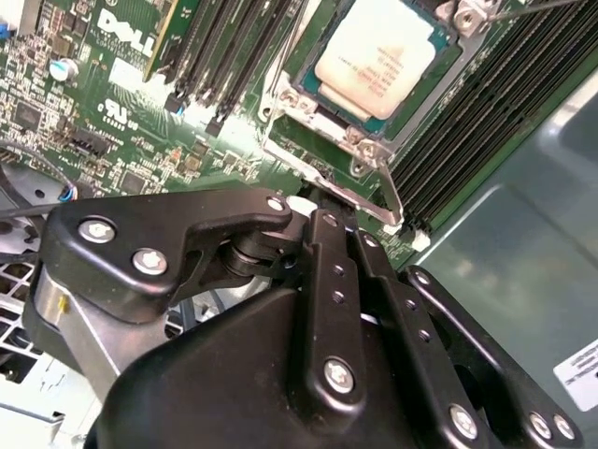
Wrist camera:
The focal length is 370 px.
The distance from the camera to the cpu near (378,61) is 6.5 in.
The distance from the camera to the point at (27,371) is 7.3 in.
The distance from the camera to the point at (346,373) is 2.6 in.
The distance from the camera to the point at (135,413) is 2.0 in.
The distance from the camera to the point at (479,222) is 7.7 in.
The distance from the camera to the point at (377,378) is 3.1 in.
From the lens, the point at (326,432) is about 2.4 in away.
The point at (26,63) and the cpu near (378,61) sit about 6.5 in from each other.
